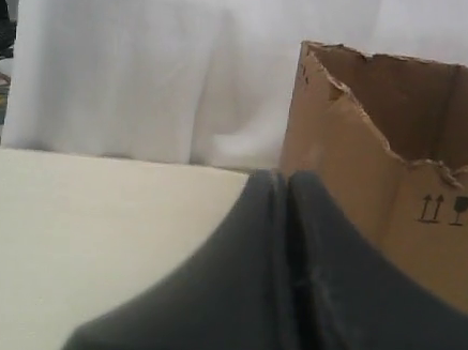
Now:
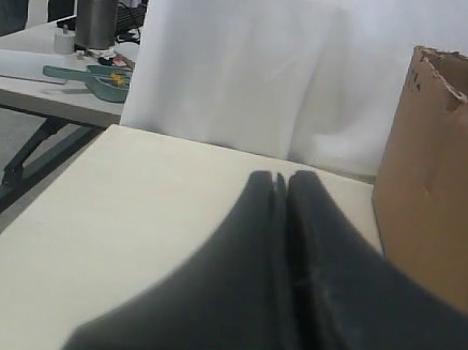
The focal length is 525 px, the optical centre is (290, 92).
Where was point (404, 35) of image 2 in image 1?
[291, 31]
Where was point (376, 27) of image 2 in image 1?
[263, 25]
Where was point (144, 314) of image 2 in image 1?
on the gripper
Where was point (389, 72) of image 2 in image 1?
[280, 68]
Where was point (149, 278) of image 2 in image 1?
[40, 308]
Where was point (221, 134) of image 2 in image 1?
[115, 147]
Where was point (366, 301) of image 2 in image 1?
on the gripper
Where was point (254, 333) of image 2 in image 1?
on the gripper
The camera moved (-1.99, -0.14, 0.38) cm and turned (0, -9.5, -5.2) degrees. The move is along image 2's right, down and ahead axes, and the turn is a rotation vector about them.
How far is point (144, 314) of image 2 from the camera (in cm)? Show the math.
Same point in image 1: it moves with the camera, so can't triangulate
Estimated depth: about 6.0 cm
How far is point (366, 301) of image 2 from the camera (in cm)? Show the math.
Same point in image 1: it moves with the camera, so can't triangulate
Estimated depth: about 6.7 cm
